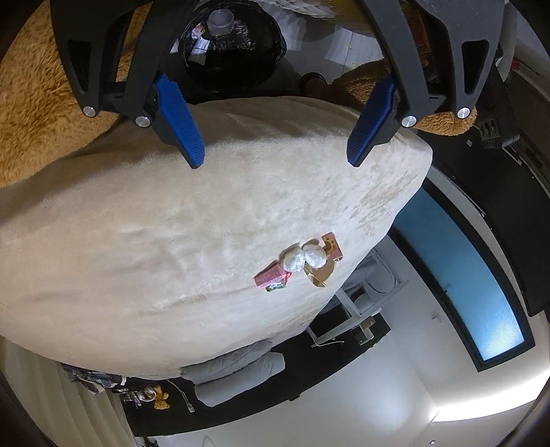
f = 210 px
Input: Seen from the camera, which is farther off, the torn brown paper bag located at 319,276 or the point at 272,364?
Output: point at 272,364
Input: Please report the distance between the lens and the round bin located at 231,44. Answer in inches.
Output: 16.9
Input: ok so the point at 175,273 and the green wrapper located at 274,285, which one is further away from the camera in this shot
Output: green wrapper located at 274,285
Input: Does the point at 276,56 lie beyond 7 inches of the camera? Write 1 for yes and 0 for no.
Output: 1
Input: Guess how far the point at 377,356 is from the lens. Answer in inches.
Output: 71.0
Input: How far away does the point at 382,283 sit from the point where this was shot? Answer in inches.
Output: 65.2
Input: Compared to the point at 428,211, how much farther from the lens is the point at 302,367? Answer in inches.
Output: 10.3
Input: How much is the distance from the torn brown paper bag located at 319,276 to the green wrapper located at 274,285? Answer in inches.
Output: 4.2
